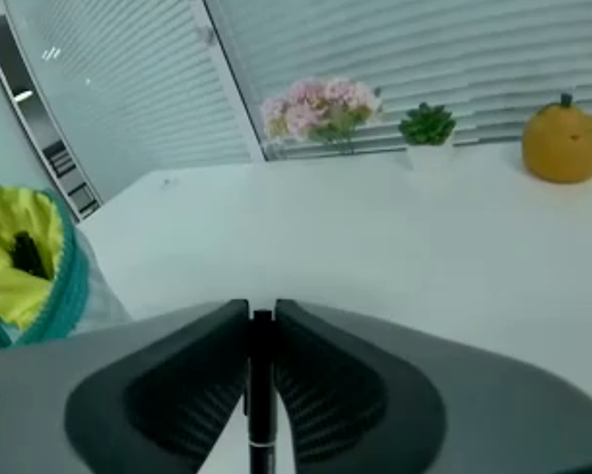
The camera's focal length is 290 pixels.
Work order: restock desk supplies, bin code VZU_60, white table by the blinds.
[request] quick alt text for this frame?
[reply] Wrist-camera view of a gripper over a white table, with flowers, a potted succulent and a pumpkin-like item along the back.
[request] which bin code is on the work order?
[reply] The bin code is VZU_60.
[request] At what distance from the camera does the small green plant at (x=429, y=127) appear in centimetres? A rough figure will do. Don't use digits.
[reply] Thirty-three centimetres
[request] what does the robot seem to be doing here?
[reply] It looks like it's holding a thin black pen-like object, possibly to put it in the teal and yellow-lined container.
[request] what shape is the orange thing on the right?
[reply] It's roundish, like a small pumpkin, with a dark stem on top.
